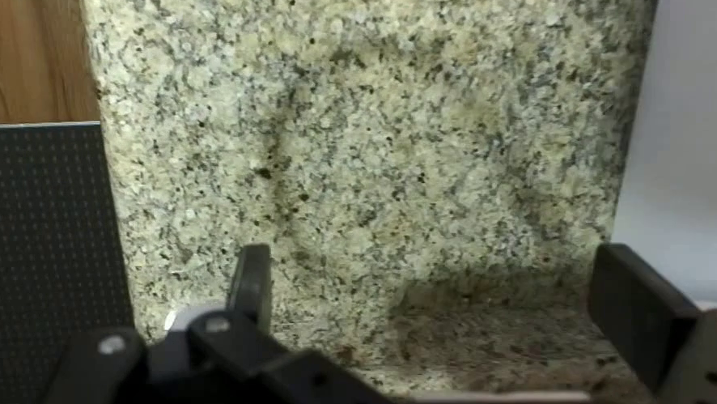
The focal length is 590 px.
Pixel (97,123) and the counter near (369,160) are 38 inches apart.
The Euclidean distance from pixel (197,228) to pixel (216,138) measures 3 inches.
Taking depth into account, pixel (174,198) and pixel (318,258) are 6 inches apart.
